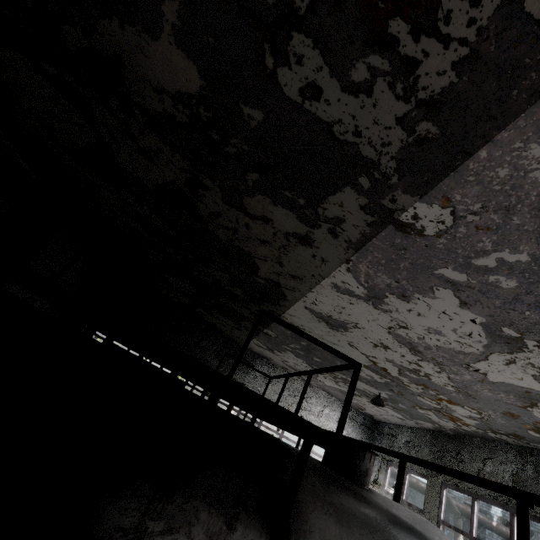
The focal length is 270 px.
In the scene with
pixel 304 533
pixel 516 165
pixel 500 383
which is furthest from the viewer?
pixel 500 383

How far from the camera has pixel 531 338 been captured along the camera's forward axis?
182 inches

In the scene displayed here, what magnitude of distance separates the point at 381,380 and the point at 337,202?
8239 millimetres

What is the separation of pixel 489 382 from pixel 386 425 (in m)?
10.5

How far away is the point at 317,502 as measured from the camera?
9.50 feet

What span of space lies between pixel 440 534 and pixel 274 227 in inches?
202

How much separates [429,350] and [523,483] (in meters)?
6.45

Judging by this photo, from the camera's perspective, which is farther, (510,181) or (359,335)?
(359,335)

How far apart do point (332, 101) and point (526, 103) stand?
1697 mm

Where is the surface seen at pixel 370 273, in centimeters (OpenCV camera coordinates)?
(191, 7, 511)

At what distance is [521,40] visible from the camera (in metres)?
2.05

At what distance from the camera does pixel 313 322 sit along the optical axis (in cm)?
823

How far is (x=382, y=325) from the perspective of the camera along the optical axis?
6.50 metres

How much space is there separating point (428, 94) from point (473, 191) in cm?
124

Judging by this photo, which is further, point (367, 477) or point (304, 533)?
point (367, 477)

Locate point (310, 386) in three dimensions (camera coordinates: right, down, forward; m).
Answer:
(2.40, 6.79, 15.81)

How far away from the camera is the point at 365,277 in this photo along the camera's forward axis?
17.3 feet

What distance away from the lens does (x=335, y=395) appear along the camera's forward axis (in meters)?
15.3

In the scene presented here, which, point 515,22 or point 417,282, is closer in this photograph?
point 515,22

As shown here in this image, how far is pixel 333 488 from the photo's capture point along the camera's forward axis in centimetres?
324

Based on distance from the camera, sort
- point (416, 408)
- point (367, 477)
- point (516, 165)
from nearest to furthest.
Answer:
point (516, 165), point (367, 477), point (416, 408)

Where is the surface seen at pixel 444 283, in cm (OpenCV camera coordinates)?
(288, 22, 447)

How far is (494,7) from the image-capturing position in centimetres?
198
